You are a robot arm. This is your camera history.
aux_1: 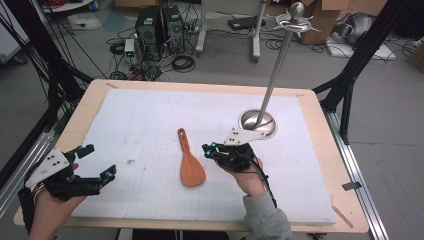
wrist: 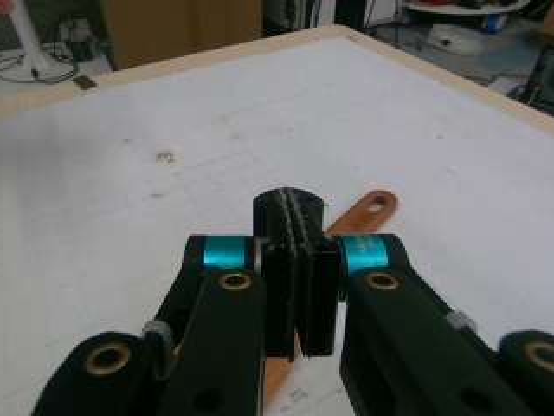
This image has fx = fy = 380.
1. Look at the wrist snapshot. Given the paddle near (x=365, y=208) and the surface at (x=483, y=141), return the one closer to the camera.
the paddle near (x=365, y=208)
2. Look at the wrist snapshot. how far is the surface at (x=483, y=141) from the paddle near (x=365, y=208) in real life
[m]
approx. 0.166 metres
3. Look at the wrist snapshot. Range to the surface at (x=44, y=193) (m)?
approx. 0.307 metres
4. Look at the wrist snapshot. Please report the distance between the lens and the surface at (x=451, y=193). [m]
approx. 0.315 metres
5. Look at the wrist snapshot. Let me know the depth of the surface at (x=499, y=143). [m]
approx. 0.372 metres
